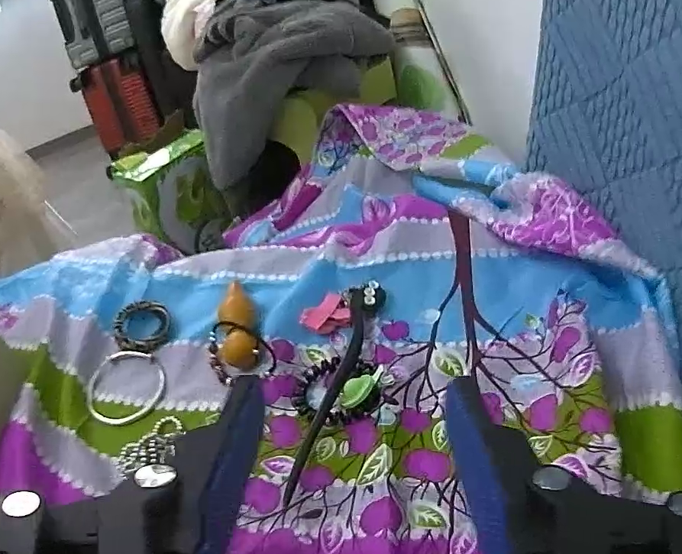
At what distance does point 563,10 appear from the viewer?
10.43 inches

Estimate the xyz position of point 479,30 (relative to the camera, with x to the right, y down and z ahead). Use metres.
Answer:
(0.196, -0.349, 0.578)

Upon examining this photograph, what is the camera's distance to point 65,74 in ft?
6.13

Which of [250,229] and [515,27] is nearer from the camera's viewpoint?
[515,27]

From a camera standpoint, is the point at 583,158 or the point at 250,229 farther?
the point at 250,229

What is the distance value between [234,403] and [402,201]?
335 millimetres

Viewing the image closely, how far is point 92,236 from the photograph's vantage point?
1.36 meters

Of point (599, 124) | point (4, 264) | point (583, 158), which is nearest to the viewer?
point (599, 124)

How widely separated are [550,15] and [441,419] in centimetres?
29.4

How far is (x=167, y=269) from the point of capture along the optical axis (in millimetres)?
402

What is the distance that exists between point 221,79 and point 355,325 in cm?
49.9

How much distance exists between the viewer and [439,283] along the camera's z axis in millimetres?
348

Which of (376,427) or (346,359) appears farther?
(346,359)

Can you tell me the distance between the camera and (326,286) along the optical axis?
35.8 centimetres

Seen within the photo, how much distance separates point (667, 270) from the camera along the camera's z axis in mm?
228

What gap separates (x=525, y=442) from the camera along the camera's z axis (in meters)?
0.09

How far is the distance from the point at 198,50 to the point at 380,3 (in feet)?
1.17

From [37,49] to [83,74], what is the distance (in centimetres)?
80.5

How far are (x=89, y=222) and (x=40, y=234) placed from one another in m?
0.69

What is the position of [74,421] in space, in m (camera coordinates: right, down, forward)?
(-0.189, 0.103, 0.283)

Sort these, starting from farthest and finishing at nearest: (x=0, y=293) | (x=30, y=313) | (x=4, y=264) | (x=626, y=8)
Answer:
(x=4, y=264)
(x=0, y=293)
(x=30, y=313)
(x=626, y=8)

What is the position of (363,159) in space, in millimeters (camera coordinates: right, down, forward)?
(27, -146, 572)

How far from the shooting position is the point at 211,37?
0.65 metres
